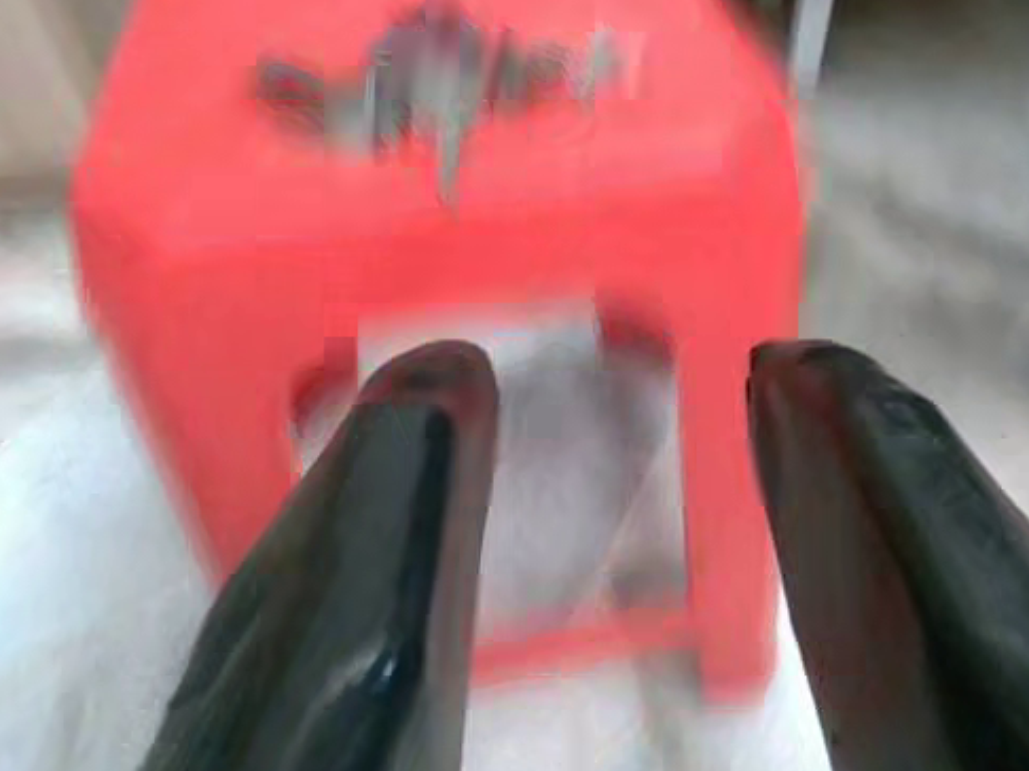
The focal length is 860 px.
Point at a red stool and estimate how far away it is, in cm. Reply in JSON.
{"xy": [244, 242], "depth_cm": 27.4}
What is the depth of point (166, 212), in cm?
27.2
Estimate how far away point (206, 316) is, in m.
0.291
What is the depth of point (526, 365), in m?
0.809
